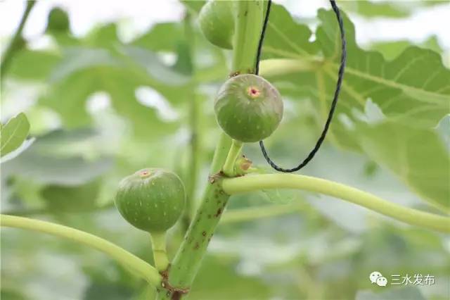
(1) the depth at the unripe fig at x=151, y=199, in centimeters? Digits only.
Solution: 52.3
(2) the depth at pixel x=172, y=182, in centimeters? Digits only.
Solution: 53.1
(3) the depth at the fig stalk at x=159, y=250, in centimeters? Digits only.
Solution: 52.6
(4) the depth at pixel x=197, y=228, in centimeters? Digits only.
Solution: 51.7
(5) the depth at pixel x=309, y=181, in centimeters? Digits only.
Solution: 50.0
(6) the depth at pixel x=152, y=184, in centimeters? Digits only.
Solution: 52.6
